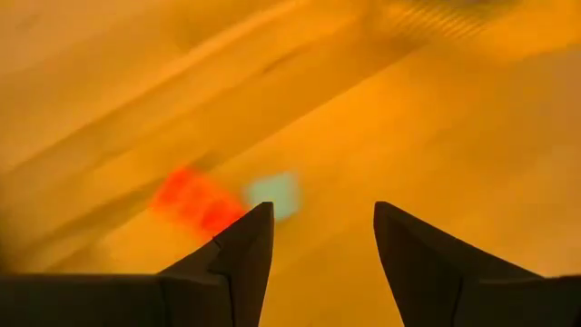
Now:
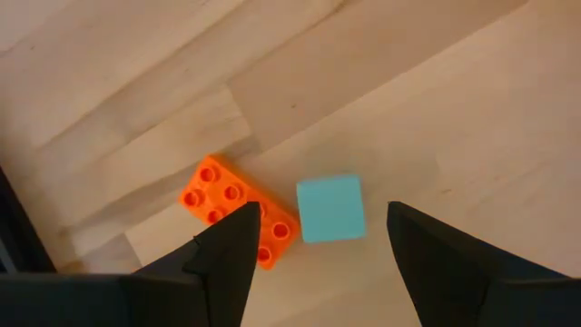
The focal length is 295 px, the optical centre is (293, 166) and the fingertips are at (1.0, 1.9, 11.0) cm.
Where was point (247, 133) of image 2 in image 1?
[206, 152]
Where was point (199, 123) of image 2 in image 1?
[167, 144]
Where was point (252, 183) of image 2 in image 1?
[212, 187]
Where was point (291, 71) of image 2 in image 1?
[238, 107]
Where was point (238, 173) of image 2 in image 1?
[201, 180]
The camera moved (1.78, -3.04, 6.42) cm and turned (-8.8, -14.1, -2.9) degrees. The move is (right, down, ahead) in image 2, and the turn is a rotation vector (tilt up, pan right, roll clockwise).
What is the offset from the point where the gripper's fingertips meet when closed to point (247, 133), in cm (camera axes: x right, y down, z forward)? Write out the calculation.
In image 1: (206, 152)
Lens distortion: small
Corrected for the turn = (206, 152) rotated by (8.8, 14.1, 2.9) degrees = (282, 105)
Shift in x = 282 - 247 = 35 px
Pixels from centre = 282 - 293 = -11 px
Depth = (focal length · move right - pixels from centre · move ahead) / shift = (295 · 1.78 - (-11) · 6.42) / 35 = (525.1 - (-70.62)) / 35 = 595.72 / 35 = 17.0 cm
Right of the camera = (x - centre x) · depth / focal length = (247 - 293) · 17.0 / 295 = -2.7 cm
Down from the camera = (y - centre y) · depth / focal length = (133 - 166) · 17.0 / 295 = -1.9 cm
Offset = (right, down, depth) - fingertips = (-2.7, -1.9, 17.0) - (1.0, 1.9, 11.0) = (-3.7, -3.8, 6.0) cm
If I closed now, would that point be between the fingertips? no
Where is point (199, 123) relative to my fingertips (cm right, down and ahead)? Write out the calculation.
In image 1: (167, 144)
Lens distortion: small
Corrected for the turn = (167, 144) rotated by (8.8, 14.1, 2.9) degrees = (247, 96)
Shift in x = 247 - 199 = 48 px
Pixels from centre = 247 - 293 = -46 px
Depth = (focal length · move right - pixels from centre · move ahead) / shift = (295 · 1.78 - (-46) · 6.42) / 48 = (525.1 - (-295.32)) / 48 = 820.42 / 48 = 17.1 cm
Right of the camera = (x - centre x) · depth / focal length = (199 - 293) · 17.1 / 295 = -5.4 cm
Down from the camera = (y - centre y) · depth / focal length = (123 - 166) · 17.1 / 295 = -2.5 cm
Offset = (right, down, depth) - fingertips = (-5.4, -2.5, 17.1) - (1.0, 1.9, 11.0) = (-6.4, -4.4, 6.1) cm
If I closed now, would that point be between the fingertips? no
